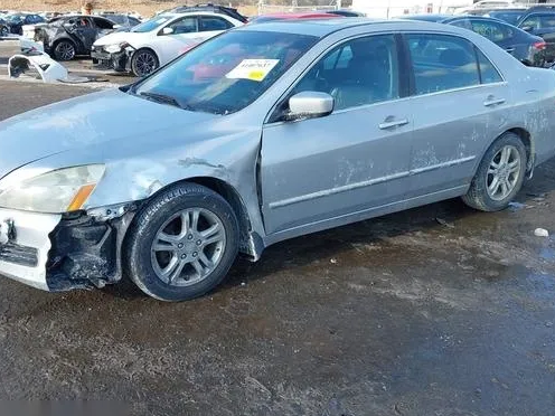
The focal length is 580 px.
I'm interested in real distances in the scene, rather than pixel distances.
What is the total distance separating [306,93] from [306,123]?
8.1 inches

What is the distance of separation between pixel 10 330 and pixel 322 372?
1.72 meters

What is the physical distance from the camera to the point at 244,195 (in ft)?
11.9

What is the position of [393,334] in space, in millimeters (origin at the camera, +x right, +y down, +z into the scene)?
(653, 717, 3343)

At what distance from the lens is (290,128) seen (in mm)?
3765

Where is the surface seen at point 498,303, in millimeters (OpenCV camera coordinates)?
(1387, 601, 3740)

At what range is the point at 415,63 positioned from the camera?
4.46 m

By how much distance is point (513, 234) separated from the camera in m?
4.89

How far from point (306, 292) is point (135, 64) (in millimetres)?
11565

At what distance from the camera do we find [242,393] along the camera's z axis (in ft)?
9.17

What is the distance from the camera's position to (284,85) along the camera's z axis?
382 centimetres

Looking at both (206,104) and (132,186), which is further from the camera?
(206,104)

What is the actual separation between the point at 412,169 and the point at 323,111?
110cm

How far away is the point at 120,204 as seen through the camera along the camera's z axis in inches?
125

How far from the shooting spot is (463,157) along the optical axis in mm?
4794

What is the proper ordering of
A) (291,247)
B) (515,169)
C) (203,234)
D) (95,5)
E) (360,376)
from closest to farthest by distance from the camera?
(360,376)
(203,234)
(291,247)
(515,169)
(95,5)

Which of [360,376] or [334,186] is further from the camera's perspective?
[334,186]

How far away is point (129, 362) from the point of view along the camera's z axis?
2.97 meters

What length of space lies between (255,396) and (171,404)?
392 millimetres

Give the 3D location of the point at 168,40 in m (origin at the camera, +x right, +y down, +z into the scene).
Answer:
(-2.67, -4.09, 14.13)

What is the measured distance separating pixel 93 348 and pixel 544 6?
80.5 feet

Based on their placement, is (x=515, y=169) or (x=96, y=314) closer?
(x=96, y=314)

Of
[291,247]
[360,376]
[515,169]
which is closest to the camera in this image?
[360,376]
